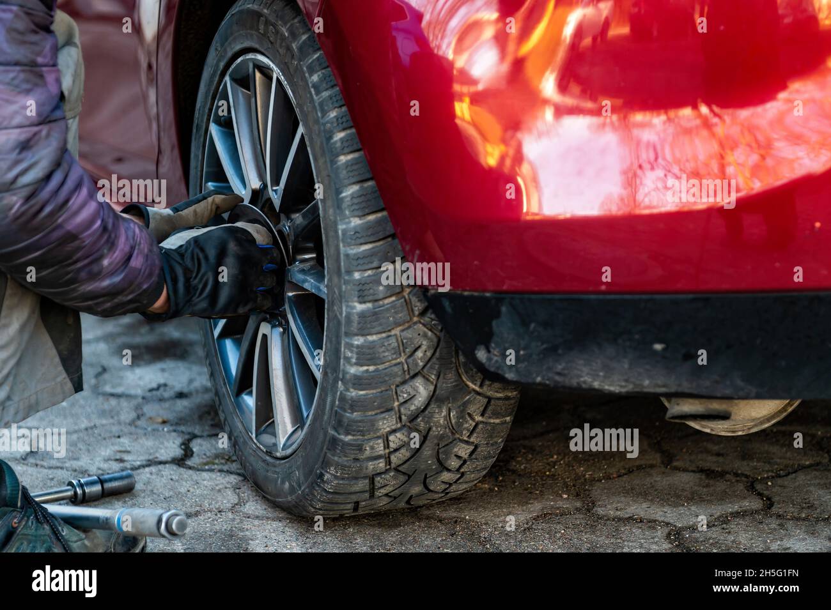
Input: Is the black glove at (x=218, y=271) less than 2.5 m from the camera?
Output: Yes.
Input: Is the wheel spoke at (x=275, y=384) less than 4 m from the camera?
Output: Yes.
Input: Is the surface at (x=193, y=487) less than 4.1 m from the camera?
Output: Yes.
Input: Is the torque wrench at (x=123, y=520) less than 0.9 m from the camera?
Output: No.
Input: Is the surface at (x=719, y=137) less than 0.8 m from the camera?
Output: No.
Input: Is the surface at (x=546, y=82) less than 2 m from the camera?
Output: Yes.
